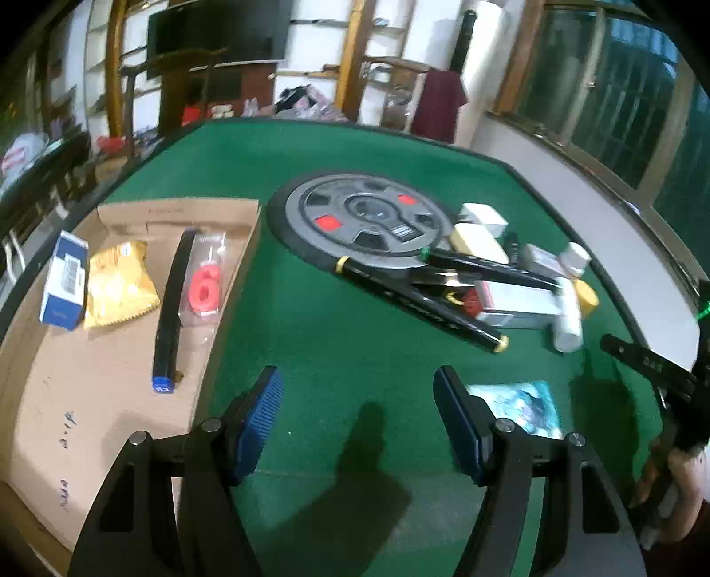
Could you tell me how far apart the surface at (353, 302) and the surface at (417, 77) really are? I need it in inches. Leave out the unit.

50.3

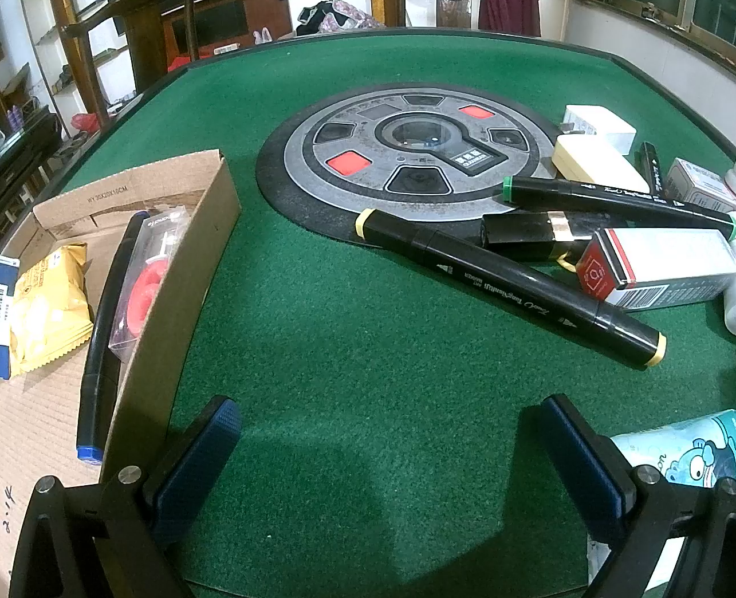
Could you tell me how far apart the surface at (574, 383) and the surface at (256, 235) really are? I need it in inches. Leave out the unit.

6.6

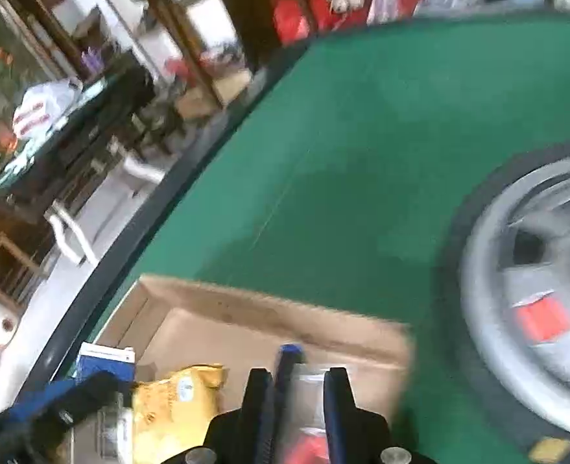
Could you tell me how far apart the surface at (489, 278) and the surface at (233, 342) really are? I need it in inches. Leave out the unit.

5.9

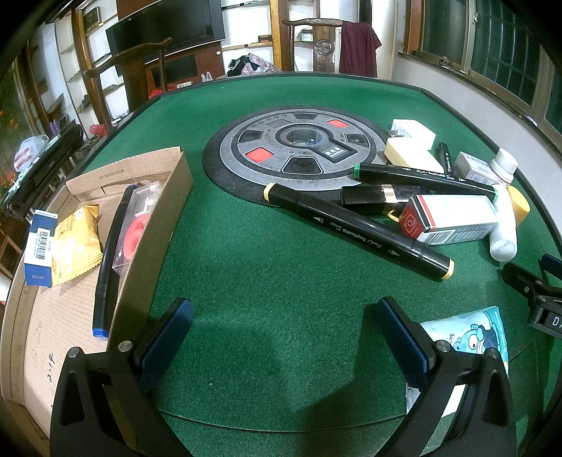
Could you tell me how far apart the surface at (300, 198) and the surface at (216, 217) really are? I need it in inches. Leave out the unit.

2.6

